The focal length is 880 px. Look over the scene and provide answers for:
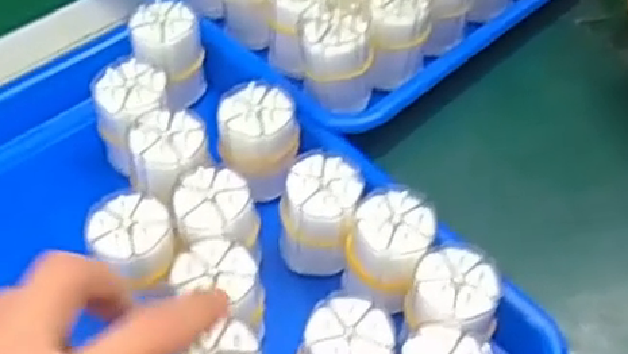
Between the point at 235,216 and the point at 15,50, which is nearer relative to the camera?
the point at 235,216

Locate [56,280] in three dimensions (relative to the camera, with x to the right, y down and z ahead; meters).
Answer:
(-0.091, 0.036, 0.309)

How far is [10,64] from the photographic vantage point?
0.600 meters

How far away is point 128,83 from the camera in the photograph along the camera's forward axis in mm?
461

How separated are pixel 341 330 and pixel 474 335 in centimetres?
5.8

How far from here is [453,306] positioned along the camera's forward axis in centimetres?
38.1

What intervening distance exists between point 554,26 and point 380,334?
11.97 inches

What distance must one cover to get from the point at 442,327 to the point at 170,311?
12.5 cm

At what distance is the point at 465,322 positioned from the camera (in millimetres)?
378

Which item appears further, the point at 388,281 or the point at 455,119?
the point at 455,119

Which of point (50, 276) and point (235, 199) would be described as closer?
point (50, 276)

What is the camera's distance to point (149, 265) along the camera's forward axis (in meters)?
0.405

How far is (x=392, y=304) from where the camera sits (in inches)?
16.47

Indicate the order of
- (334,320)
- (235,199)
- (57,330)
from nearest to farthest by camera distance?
(57,330) → (334,320) → (235,199)

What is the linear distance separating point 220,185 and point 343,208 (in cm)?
6.1

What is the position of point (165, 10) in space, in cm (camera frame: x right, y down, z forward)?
(-8.5, -9.6, 50.2)

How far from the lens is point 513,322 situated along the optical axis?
42.0 cm

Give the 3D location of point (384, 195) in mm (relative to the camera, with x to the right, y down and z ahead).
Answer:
(34, 9, 418)

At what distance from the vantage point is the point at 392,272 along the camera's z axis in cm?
40.6

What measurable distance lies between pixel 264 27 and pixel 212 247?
18.5 centimetres

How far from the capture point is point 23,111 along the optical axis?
0.519m

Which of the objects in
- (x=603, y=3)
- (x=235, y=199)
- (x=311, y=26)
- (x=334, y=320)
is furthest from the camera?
(x=603, y=3)

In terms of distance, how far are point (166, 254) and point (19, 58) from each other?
266 mm
